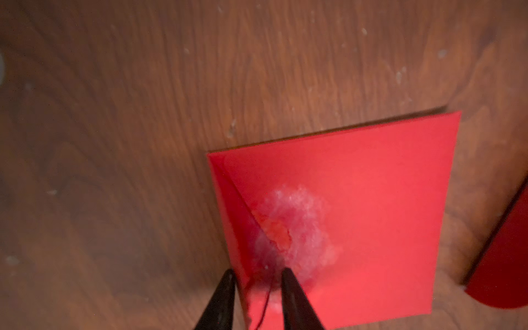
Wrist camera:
For the tool tip to get to the red envelope near x=330, y=204, move it 3.4 cm to the right, 3.5 cm up and 0.9 cm forward.
